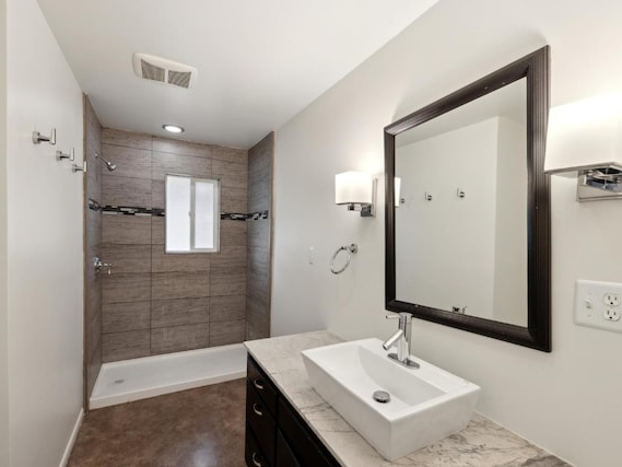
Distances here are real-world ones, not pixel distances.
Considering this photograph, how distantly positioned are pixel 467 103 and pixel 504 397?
1.05 metres

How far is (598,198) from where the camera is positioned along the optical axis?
0.83 meters

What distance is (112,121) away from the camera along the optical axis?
297cm

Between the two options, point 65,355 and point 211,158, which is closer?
point 65,355

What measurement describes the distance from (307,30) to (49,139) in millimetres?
1265

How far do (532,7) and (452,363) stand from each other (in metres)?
1.26

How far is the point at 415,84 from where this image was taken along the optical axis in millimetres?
1443

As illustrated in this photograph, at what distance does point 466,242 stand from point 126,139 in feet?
10.8

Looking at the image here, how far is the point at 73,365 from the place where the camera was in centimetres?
214

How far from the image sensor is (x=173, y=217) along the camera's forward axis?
3548 millimetres

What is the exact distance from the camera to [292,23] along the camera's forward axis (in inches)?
59.8

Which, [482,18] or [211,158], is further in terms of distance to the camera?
[211,158]

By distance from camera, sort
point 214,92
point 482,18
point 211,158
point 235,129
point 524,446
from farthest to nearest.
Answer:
point 211,158 > point 235,129 > point 214,92 > point 482,18 > point 524,446

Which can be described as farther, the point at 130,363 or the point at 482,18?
the point at 130,363

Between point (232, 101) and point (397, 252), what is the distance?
1.72m

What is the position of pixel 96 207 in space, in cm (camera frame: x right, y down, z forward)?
(-189, -23, 286)

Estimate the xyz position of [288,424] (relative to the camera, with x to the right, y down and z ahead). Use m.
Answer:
(-0.09, 0.77, 1.29)

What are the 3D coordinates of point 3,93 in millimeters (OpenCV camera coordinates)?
(-1048, -478, 1114)

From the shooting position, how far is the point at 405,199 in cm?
149

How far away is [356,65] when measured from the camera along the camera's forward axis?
184cm

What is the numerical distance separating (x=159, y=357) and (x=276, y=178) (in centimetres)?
227

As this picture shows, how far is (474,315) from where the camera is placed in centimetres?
115

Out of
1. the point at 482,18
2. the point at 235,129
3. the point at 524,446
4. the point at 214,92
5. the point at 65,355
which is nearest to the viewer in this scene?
the point at 524,446
